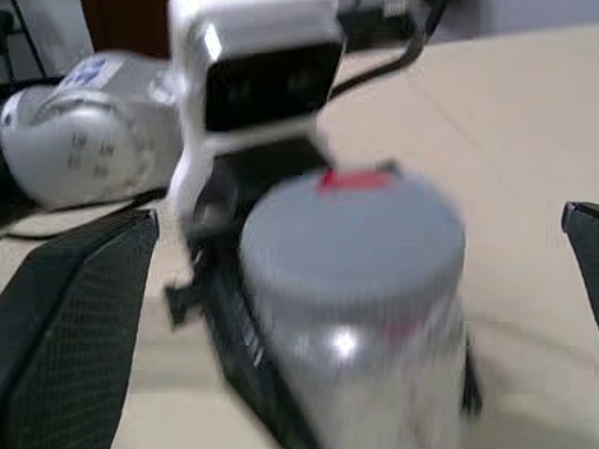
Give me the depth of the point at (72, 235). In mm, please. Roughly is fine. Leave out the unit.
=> 86
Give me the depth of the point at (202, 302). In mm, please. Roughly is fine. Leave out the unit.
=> 182
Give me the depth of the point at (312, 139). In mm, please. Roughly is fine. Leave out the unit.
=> 211
